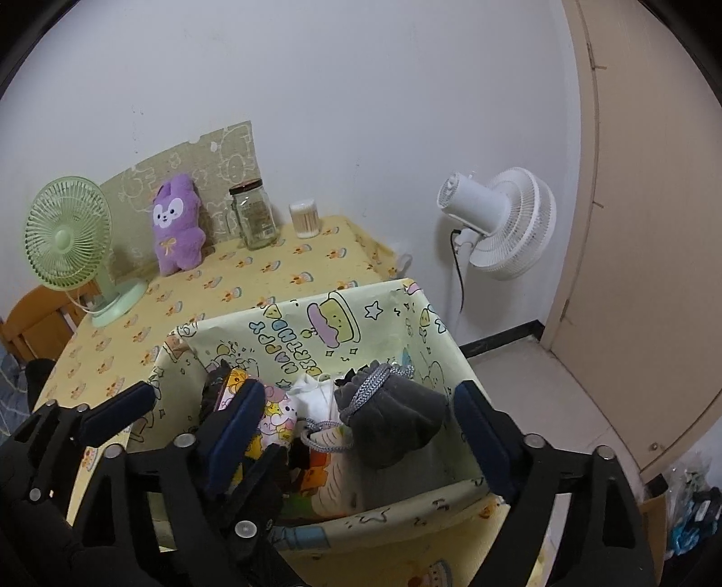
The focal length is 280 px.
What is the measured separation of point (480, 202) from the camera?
1.731 feet

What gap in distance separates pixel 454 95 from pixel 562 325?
1013 mm

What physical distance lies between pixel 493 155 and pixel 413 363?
2.445 ft

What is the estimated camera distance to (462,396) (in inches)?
4.05

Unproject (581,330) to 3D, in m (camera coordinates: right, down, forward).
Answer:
(0.922, 0.087, 0.877)

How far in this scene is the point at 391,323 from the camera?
212 mm

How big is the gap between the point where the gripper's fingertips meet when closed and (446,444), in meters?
0.070

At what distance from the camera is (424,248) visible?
779 millimetres

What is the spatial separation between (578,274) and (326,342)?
109.8 centimetres

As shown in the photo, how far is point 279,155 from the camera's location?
0.548 meters

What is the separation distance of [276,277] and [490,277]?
0.469 m

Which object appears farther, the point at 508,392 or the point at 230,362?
the point at 508,392

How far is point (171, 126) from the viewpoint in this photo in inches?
16.71

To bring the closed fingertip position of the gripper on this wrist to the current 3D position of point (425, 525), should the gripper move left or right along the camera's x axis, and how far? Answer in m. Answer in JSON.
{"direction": "right", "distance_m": 0.023}

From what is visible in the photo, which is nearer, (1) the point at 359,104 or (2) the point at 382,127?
(1) the point at 359,104

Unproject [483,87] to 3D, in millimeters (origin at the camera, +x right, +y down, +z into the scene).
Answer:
(339, -604, 519)

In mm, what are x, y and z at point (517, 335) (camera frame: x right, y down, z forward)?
(752, 121, 1164)

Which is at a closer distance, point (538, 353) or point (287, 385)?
point (287, 385)

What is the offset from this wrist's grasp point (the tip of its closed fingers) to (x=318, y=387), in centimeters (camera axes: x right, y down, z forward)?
(-3.2, 2.2, 7.6)

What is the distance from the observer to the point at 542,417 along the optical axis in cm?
87.0

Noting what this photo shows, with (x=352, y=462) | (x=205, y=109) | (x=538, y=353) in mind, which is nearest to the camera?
(x=352, y=462)

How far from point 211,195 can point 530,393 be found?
4.288 feet

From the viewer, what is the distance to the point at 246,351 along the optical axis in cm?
20.0

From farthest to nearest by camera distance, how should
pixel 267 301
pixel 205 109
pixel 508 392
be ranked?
pixel 508 392, pixel 205 109, pixel 267 301

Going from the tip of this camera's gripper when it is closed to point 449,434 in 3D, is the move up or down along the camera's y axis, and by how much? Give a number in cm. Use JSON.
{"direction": "down", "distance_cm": 3.5}

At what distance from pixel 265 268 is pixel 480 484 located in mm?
458

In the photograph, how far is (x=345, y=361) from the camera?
8.69 inches
